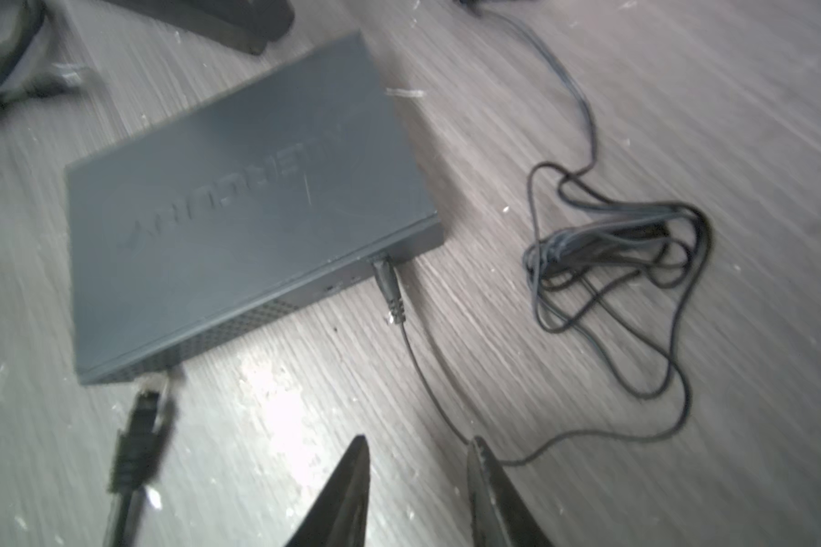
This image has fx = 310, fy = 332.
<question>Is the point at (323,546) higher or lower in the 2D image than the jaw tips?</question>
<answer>lower</answer>
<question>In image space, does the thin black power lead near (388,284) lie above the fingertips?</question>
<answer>yes</answer>
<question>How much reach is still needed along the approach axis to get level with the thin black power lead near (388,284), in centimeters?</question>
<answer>~4.7 centimeters</answer>
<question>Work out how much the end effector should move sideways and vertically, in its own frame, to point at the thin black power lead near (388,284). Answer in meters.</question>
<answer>0.011 meters left and 0.030 meters up</answer>
